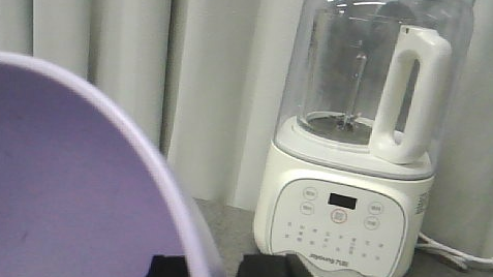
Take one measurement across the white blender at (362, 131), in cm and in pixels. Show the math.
Physical size ≈ 20.3 cm
Edge pixels: (279, 112), (439, 150)
Size in the image = sqrt((439 - 279)^2 + (150 - 112)^2) = 164 px
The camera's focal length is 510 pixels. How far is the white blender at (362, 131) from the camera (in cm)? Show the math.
Distance = focal length * physical size / size in the image = 510 * 20.3 / 164 = 63.1 cm
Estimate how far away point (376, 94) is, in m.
0.61
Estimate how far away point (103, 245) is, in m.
0.16
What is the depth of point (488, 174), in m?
0.73
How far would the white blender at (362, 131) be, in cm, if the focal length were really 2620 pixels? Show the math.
Distance = focal length * physical size / size in the image = 2620 * 20.3 / 164 = 324.3 cm
